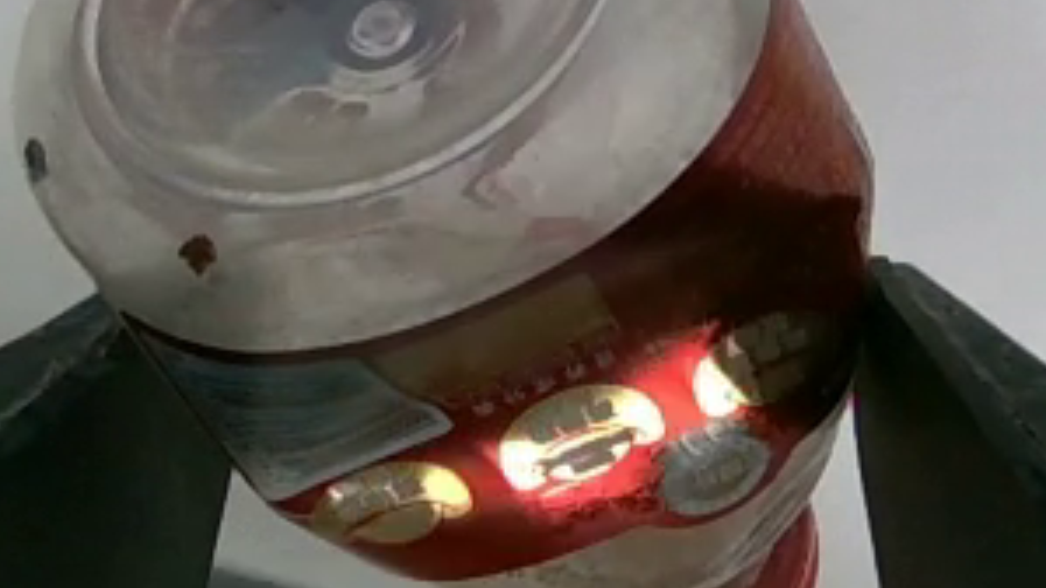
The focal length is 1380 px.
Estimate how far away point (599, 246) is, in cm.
10.6
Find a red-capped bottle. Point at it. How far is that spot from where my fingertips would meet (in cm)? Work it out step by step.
Where the fingertips would meet: pixel (552, 272), depth: about 14.9 cm
Red-capped bottle: pixel (442, 138), depth: about 10.6 cm
Ahead = object depth - fingertip depth = 10.6 - 14.9 = -4.3 cm
Right of the fingertips: about -0.7 cm
Down from the fingertips: about -1.5 cm
Total distance = sqrt(ahead^2 + right^2 + down^2) = sqrt((-4.3)^2 + (-0.7)^2 + (-1.5)^2) = 4.6 cm
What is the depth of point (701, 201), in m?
0.109
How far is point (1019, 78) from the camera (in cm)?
27.2
